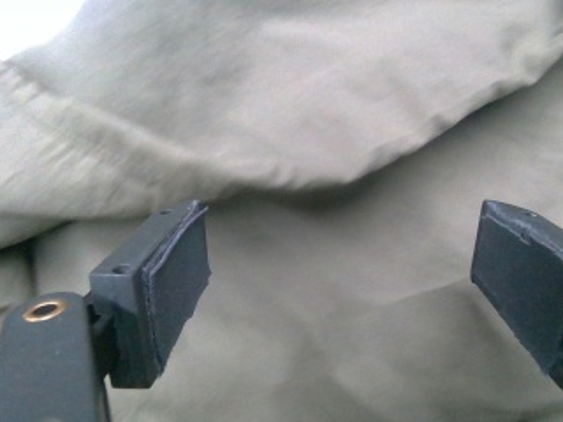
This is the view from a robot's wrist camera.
The spot at (x=505, y=359) closer than the spot at (x=447, y=174)? Yes.
Tell me which of the spot at (x=136, y=329) and the cloth @ (x=333, y=106) sits nearer to the lens. The spot at (x=136, y=329).
Looking at this photo, what's the depth of the spot at (x=155, y=313)? Round it. Write numbers in words. Seven centimetres.
Estimate the distance between the camera and the spot at (x=356, y=90). Round it. Write numbers in words. Fifteen centimetres.
How far does the spot at (x=449, y=90) lie from the point of view of this shot? Round it. Write numbers in words. Fourteen centimetres.
Less than 7.5 centimetres between the lens and the spot at (x=37, y=183)? No.
How far do you reckon the spot at (x=356, y=90) is from the cloth @ (x=333, y=106)? Round it. Write numbers in words. One centimetre.
